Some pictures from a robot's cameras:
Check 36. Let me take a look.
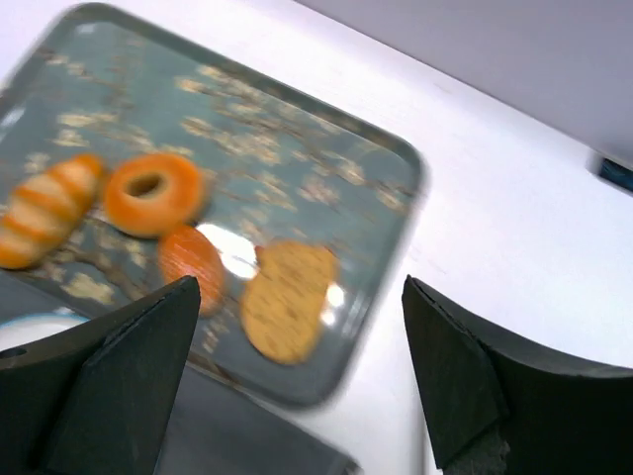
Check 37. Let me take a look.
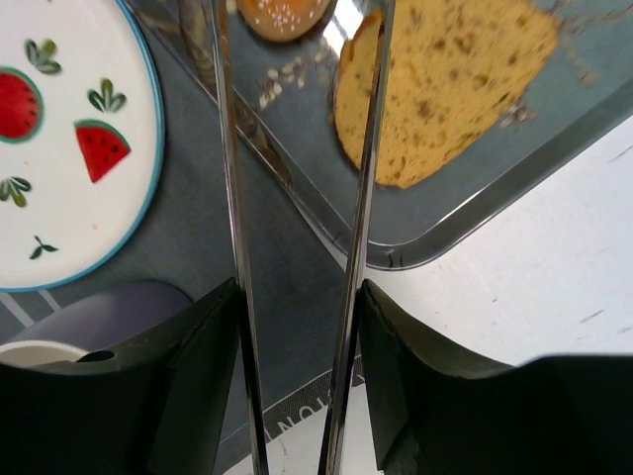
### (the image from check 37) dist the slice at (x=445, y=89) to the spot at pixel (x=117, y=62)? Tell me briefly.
Roughly 175 mm in a straight line.

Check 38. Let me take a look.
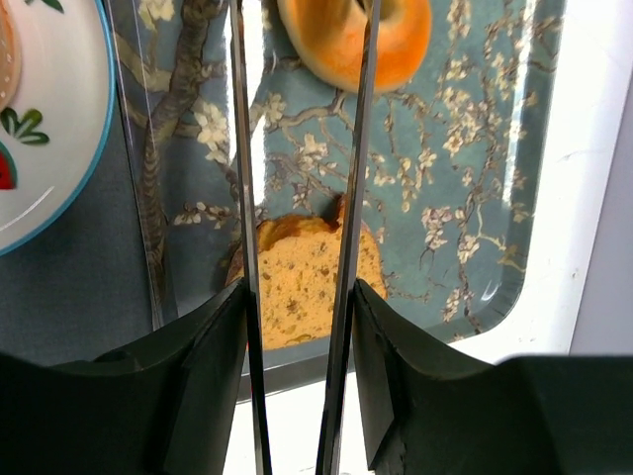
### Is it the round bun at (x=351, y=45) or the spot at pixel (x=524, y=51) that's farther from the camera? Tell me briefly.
The spot at pixel (x=524, y=51), by depth.

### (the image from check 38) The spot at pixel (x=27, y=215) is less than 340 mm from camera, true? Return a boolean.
true

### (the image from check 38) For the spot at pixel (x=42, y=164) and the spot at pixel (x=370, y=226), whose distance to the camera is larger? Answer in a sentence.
The spot at pixel (x=370, y=226) is more distant.

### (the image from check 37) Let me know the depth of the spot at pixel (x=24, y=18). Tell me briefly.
Estimated at 207 mm.

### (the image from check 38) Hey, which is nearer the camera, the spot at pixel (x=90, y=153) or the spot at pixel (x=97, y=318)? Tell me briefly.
The spot at pixel (x=90, y=153).

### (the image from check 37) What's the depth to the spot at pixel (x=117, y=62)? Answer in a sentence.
It's about 209 mm away.

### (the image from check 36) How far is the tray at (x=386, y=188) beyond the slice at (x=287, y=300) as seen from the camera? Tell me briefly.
by 64 mm

